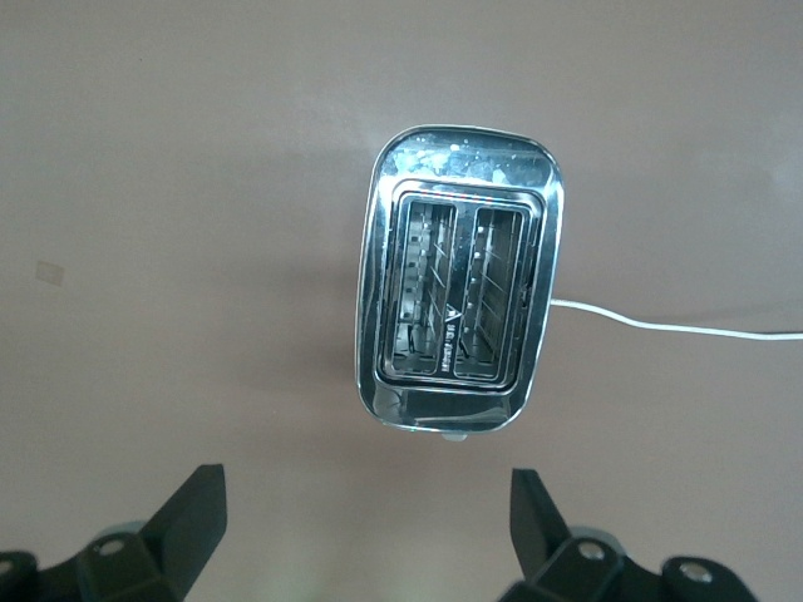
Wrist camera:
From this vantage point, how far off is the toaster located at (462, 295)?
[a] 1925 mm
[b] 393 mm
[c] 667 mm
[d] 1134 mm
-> [b] 393 mm
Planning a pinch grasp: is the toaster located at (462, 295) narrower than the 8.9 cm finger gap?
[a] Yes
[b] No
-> [b] No
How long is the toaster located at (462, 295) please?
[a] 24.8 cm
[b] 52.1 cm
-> [a] 24.8 cm
